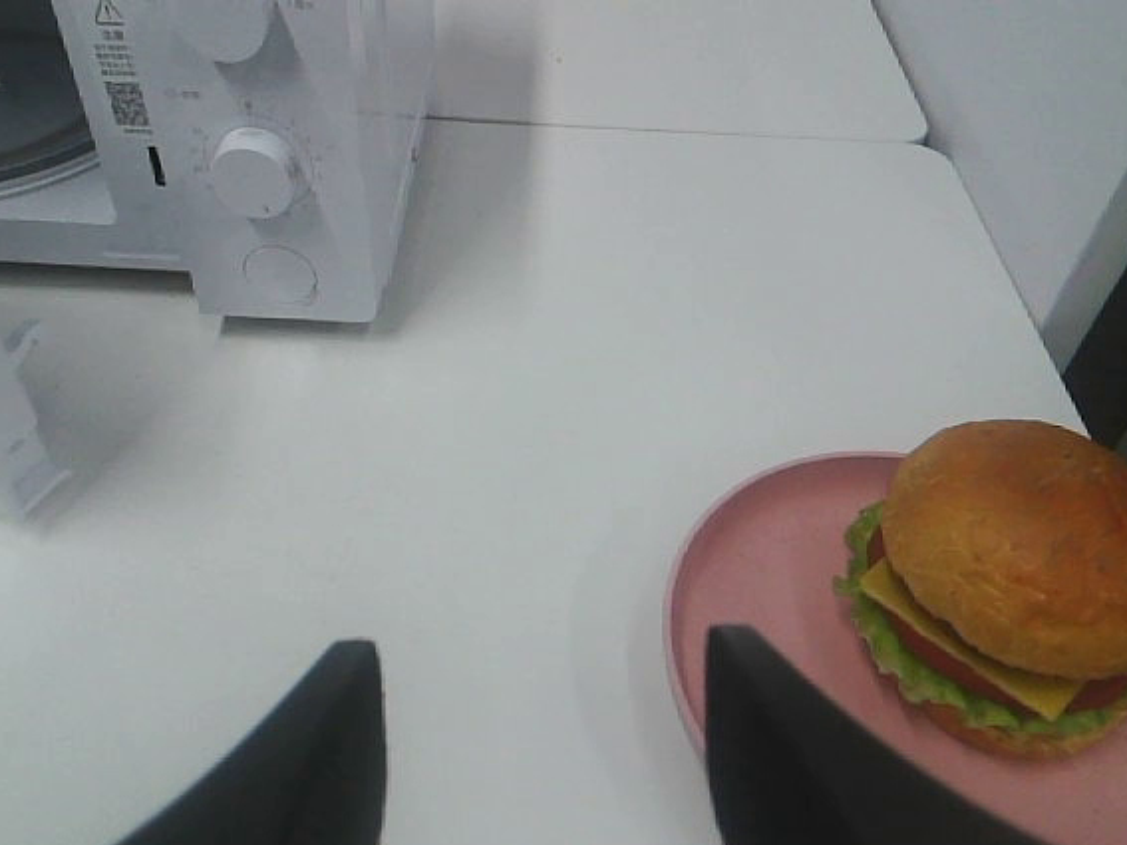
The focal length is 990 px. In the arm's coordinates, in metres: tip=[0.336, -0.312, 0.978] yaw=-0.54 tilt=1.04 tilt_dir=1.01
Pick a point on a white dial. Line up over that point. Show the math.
White dial: at (257, 169)
Where the gripper would land: below the image
Gap right in the image: about -0.108 m
Gap up in the image: about 0.314 m
Image right, in the arm's axes = (cos(yaw), sin(yaw)) = (cos(-0.54), sin(-0.54)) = (0.858, -0.514)
Image up, in the arm's axes = (-sin(yaw), cos(yaw)) = (0.514, 0.858)
Move = gap right * image right + gap up * image up = -0.108 * (0.858, -0.514) + 0.314 * (0.514, 0.858) = (0.069, 0.325) m
Target = tip + move = (0.336, -0.312) + (0.069, 0.325) = (0.405, 0.013) m
Length of the move = sqrt(0.069^2 + 0.325^2) = 0.332 m
Lined up already (within 0.02 m)? 0.332 >= 0.02, so no
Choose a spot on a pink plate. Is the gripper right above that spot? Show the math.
Pink plate: at (760, 565)
Where the gripper would land: below the image
Gap right in the image: about 0.113 m
Gap up in the image: about 0.171 m
Image right, in the arm's axes = (cos(yaw), sin(yaw)) = (cos(-0.54), sin(-0.54)) = (0.858, -0.514)
Image up, in the arm's axes = (-sin(yaw), cos(yaw)) = (0.514, 0.858)
Move = gap right * image right + gap up * image up = 0.113 * (0.858, -0.514) + 0.171 * (0.514, 0.858) = (0.185, 0.089) m
Target = tip + move = (0.336, -0.312) + (0.185, 0.089) = (0.521, -0.223) m
Length of the move = sqrt(0.185^2 + 0.089^2) = 0.205 m
Lined up (within 0.02 m)? 0.205 >= 0.02, so no
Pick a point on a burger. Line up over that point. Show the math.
Burger: at (1006, 581)
Where the gripper would land: below the image
Gap right in the image: about 0.172 m
Gap up in the image: about 0.122 m
Image right, in the arm's axes = (cos(yaw), sin(yaw)) = (cos(-0.54), sin(-0.54)) = (0.858, -0.514)
Image up, in the arm's axes = (-sin(yaw), cos(yaw)) = (0.514, 0.858)
Move = gap right * image right + gap up * image up = 0.172 * (0.858, -0.514) + 0.122 * (0.514, 0.858) = (0.210, 0.016) m
Target = tip + move = (0.336, -0.312) + (0.210, 0.016) = (0.546, -0.296) m
Length of the move = sqrt(0.210^2 + 0.016^2) = 0.211 m
Lined up already (within 0.02 m)? 0.211 >= 0.02, so no
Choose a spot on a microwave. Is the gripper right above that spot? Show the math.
Microwave: at (217, 140)
Where the gripper would land: below the image
Gap right in the image: about -0.127 m
Gap up in the image: about 0.331 m
Image right, in the arm's axes = (cos(yaw), sin(yaw)) = (cos(-0.54), sin(-0.54)) = (0.858, -0.514)
Image up, in the arm's axes = (-sin(yaw), cos(yaw)) = (0.514, 0.858)
Move = gap right * image right + gap up * image up = -0.127 * (0.858, -0.514) + 0.331 * (0.514, 0.858) = (0.061, 0.349) m
Target = tip + move = (0.336, -0.312) + (0.061, 0.349) = (0.397, 0.037) m
Length of the move = sqrt(0.061^2 + 0.349^2) = 0.354 m
Lined up (within 0.02 m)? 0.354 >= 0.02, so no
